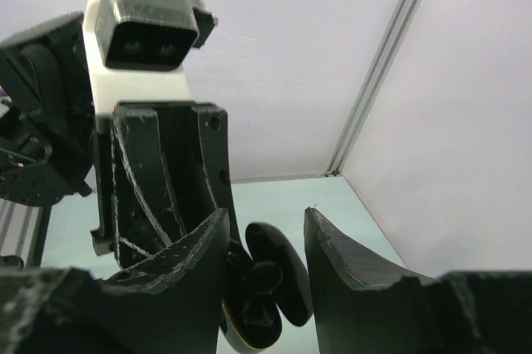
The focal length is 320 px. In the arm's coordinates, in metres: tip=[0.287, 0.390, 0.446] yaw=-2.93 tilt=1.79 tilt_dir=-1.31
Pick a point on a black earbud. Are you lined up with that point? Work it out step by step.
Black earbud: at (268, 276)
Where the gripper would land if lowered straight down: (263, 226)
Error right in the picture ≈ 0.004 m
Error up in the picture ≈ -0.024 m
Picture right, in the arm's axes = (cos(yaw), sin(yaw)) = (cos(-2.93), sin(-2.93)) = (-0.978, -0.210)
Picture up, in the arm's axes = (-sin(yaw), cos(yaw)) = (0.210, -0.978)
Move = error right × picture right + error up × picture up = 0.004 × (-0.978, -0.210) + (-0.024) × (0.210, -0.978) = (-0.009, 0.023) m
New position = tip + move = (0.287, 0.390) + (-0.009, 0.023) = (0.278, 0.413) m
Distance to move = √((-0.009)² + 0.023²) = 0.025 m
Lined up (within 0.02 m)? 0.025 ≥ 0.02, so no
